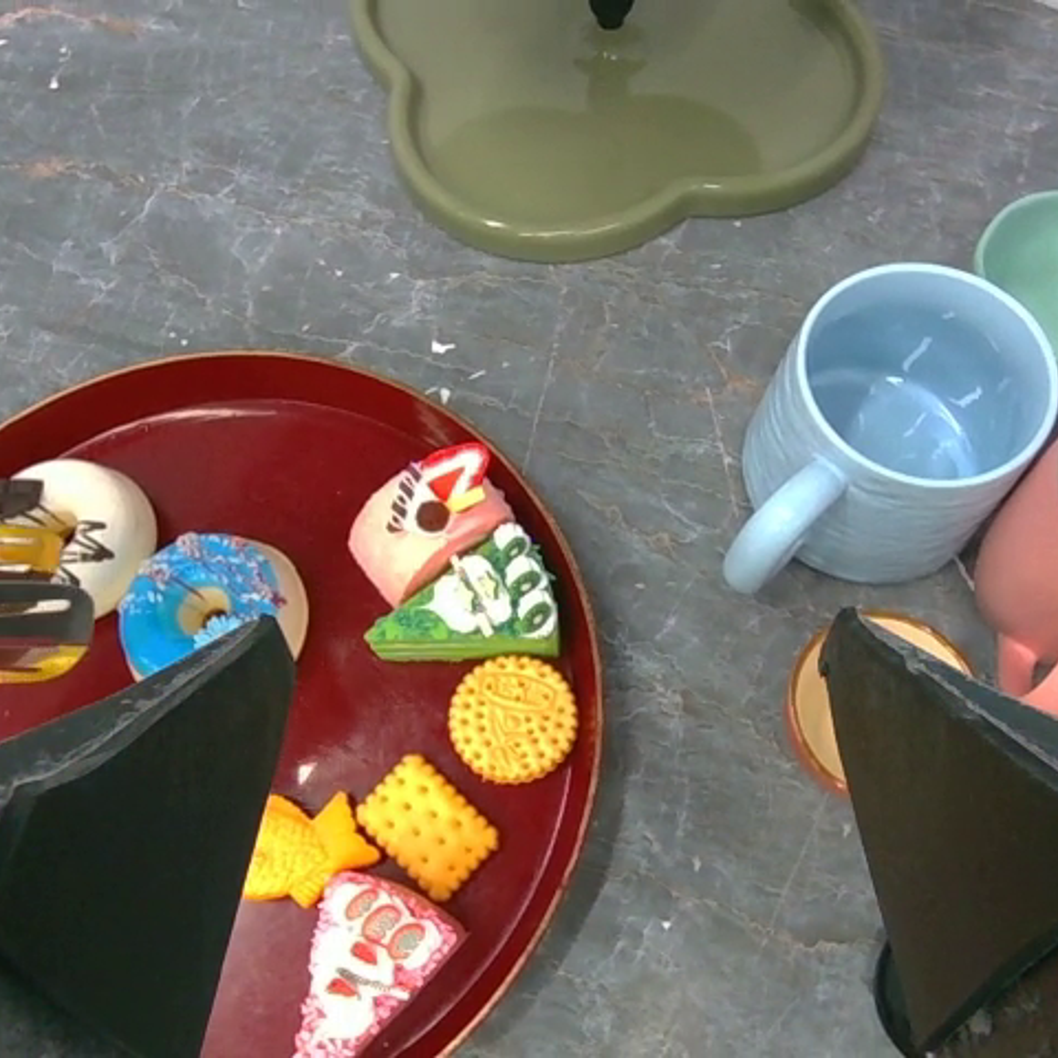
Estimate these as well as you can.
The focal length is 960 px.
Moving the blue mug over to the blue donut requires a horizontal shift in the frame to the left.
To place the pink cake slice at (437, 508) at the blue mug, the robot would have to move it horizontally to the right in the image.
In image terms, the vertical direction the blue mug must move to reach the blue donut is down.
